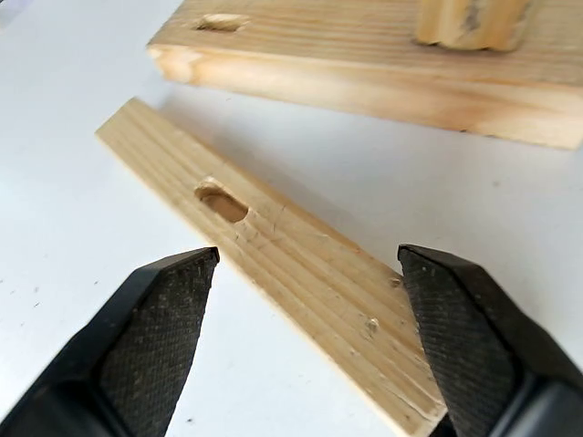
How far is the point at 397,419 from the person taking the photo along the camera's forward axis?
0.078 meters

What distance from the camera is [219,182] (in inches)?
5.69

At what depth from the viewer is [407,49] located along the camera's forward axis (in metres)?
0.132

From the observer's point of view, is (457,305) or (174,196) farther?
(174,196)

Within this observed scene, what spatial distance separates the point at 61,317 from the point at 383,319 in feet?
0.576

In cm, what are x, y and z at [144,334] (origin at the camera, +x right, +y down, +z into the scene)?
(-3.1, 2.5, 5.8)

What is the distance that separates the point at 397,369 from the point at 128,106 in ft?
0.752

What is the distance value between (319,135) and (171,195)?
0.289ft

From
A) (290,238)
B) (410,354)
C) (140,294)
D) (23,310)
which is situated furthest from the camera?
(23,310)

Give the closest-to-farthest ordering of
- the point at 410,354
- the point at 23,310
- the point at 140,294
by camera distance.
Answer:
the point at 140,294 → the point at 410,354 → the point at 23,310

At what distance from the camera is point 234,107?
19.6 cm

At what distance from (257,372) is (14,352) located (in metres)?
0.150

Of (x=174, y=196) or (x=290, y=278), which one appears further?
(x=174, y=196)

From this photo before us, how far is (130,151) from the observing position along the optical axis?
0.588ft

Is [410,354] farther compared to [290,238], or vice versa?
[290,238]

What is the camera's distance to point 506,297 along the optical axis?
0.058 m

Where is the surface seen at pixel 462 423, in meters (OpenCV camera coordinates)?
(0.039, 0.047, 0.059)

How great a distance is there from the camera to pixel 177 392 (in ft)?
0.226

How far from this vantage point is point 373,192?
0.438ft

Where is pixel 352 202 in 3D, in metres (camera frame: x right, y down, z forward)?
(0.030, -0.007, 0.134)

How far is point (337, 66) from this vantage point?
0.474 ft

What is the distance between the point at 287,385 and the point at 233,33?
204mm

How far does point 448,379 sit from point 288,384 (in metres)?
0.063
